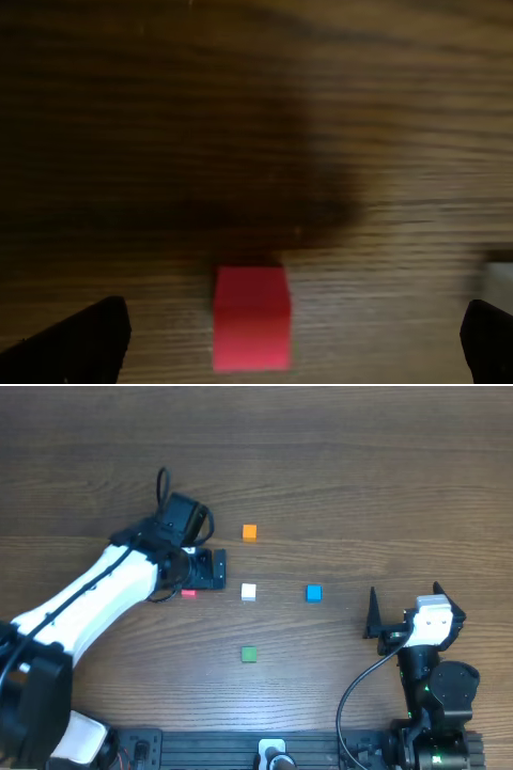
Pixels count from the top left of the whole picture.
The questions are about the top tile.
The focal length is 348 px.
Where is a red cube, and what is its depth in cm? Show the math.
Pixel: (251, 318)
Edges: (213, 319), (290, 319)
Size in pixels = 290 − 213 = 77 px
Real size ≈ 2.4 cm
Distance = focal length × real size ÷ size in pixels = 348 × 2.4 ÷ 77 = 10.8 cm
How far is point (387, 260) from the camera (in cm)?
14.5
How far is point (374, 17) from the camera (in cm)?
12.5
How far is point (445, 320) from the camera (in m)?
0.154
